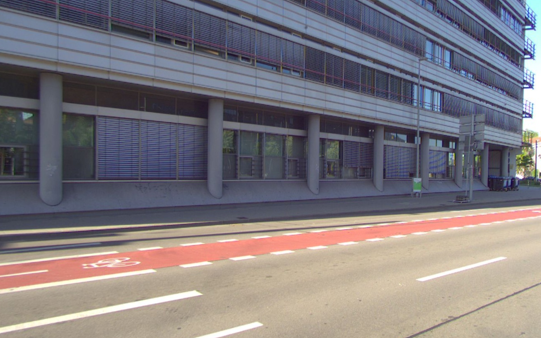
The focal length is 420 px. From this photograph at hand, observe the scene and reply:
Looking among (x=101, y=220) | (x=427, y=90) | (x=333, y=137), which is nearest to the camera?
(x=101, y=220)

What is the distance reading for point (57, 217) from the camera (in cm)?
1297

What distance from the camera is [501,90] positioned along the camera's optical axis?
37.6 metres

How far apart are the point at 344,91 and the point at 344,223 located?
32.8ft

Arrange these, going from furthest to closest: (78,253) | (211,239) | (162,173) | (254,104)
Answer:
(254,104), (162,173), (211,239), (78,253)

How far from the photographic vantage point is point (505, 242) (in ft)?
30.8

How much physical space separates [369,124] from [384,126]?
1588 mm

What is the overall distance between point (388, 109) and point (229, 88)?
11.6 m

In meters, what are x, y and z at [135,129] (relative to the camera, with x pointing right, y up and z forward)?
(-4.89, 1.39, 15.45)

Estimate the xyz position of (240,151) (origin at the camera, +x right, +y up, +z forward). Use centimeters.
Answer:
(-133, 76, 1909)

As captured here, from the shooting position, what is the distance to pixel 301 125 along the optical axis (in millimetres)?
21461

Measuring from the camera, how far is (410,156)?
2847 cm

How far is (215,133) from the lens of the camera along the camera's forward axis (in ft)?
55.5

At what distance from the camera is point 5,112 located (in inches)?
523

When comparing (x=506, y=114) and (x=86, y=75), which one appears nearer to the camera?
(x=86, y=75)

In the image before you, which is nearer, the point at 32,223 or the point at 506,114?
the point at 32,223

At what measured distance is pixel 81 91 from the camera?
14482mm

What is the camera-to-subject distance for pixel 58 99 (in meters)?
13.3

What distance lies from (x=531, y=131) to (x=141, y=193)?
45.2 m

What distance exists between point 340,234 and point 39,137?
9.61 meters

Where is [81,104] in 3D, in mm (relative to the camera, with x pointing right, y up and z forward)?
(-6252, 2044, 14253)

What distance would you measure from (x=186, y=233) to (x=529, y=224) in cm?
1068

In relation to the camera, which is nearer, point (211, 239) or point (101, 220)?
point (211, 239)
